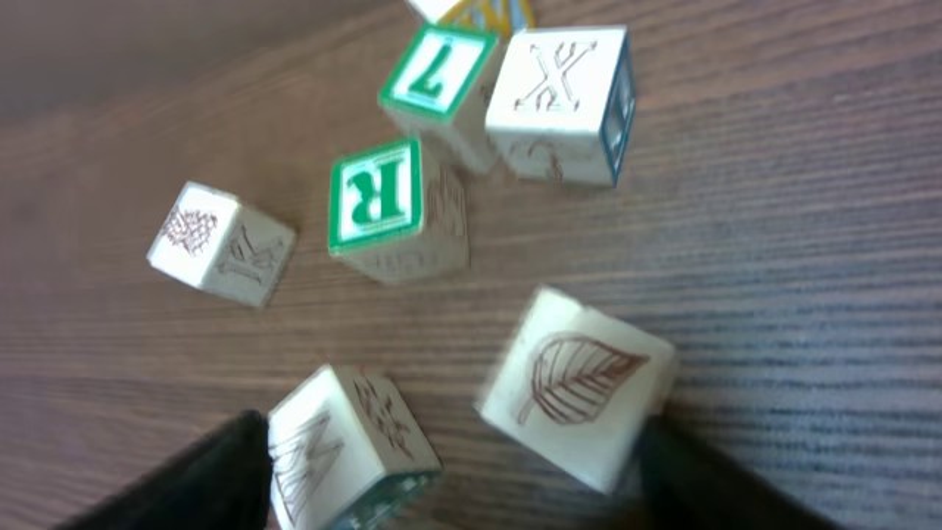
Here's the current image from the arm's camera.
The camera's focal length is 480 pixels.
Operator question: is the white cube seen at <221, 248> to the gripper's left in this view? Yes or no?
Yes.
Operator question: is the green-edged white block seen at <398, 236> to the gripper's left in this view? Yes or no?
Yes.
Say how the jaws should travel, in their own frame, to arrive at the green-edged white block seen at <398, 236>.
It's 1.8cm left, 2.6cm up and 4.2cm forward.
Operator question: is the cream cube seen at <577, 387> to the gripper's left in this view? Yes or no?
No.
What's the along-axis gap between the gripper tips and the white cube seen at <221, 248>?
6.7cm ahead.
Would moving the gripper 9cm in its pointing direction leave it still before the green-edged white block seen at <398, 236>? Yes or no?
No.
